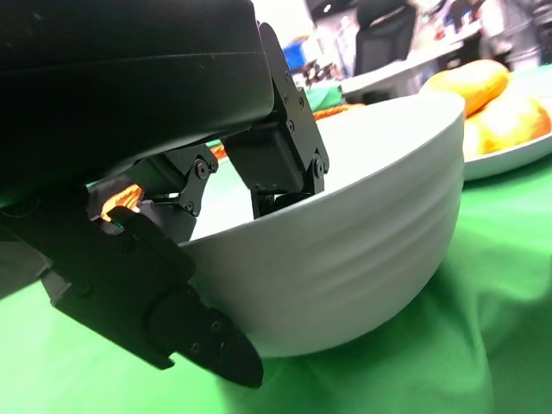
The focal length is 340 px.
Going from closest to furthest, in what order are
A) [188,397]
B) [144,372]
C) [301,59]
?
[188,397]
[144,372]
[301,59]

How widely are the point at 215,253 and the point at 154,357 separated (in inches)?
1.13

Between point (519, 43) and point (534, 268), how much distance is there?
2.776 meters

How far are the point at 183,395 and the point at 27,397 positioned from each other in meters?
0.140

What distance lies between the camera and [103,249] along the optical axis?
67 mm

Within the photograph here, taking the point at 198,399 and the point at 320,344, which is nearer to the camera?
the point at 320,344

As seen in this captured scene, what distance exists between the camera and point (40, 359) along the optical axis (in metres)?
0.283

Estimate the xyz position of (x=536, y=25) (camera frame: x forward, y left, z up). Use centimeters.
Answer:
(216.2, -164.8, 118.1)

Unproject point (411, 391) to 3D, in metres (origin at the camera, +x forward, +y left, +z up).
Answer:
(0.142, -0.055, -0.077)

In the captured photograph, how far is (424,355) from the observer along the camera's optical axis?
0.505 ft

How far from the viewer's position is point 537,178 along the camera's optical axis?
0.842 ft

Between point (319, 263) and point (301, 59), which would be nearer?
point (319, 263)

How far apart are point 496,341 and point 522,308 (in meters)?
0.024

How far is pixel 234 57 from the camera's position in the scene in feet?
0.234

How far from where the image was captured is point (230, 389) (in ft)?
0.590

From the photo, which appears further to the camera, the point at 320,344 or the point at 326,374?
the point at 326,374

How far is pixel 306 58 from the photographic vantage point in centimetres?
123.1

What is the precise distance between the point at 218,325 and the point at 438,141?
8.2 cm

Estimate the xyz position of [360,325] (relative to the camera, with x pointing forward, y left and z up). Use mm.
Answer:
(114, -27, -40)

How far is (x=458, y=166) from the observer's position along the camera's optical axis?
118 millimetres

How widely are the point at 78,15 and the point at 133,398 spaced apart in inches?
8.52

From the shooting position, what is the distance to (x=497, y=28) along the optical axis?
2.238 m

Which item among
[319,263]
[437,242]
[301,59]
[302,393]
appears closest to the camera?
[319,263]
